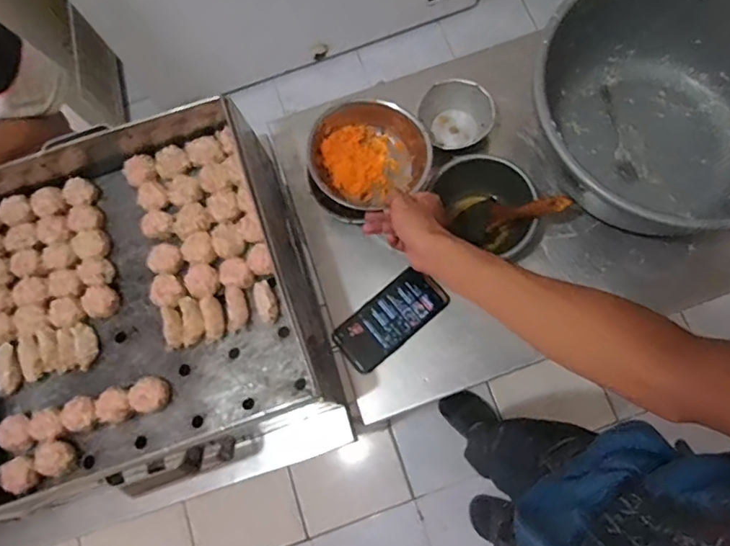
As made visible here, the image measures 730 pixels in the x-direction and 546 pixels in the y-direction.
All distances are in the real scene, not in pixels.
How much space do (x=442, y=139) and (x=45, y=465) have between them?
2.199 feet

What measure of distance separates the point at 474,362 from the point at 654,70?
526 mm

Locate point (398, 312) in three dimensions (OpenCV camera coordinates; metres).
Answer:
(0.051, 0.057, 0.747)

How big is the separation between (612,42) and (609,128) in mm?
123

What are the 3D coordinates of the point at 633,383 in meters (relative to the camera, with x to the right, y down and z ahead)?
(0.227, 0.093, 0.423)

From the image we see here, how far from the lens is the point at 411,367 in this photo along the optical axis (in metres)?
0.732

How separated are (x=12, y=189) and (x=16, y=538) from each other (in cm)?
46.5

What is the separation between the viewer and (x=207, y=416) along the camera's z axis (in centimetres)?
64.1

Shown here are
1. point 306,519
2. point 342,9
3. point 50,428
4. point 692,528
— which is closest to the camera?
point 692,528

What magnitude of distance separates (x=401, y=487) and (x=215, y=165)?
108.4cm

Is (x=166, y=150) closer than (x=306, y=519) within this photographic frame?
Yes

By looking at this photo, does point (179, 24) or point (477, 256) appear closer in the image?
point (477, 256)

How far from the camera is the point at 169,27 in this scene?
61.31 inches

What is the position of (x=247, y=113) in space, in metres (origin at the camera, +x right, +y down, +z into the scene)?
(-0.381, -0.531, 1.794)

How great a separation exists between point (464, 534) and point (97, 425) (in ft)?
3.528

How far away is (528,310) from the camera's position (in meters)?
0.494

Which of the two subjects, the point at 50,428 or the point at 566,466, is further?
the point at 50,428

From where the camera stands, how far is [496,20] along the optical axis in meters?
1.701

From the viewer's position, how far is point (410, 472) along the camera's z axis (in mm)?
1456

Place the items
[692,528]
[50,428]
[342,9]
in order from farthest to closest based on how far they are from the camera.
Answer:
[342,9], [50,428], [692,528]

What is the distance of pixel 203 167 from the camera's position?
722 mm

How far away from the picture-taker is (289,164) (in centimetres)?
84.2

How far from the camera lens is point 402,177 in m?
0.728
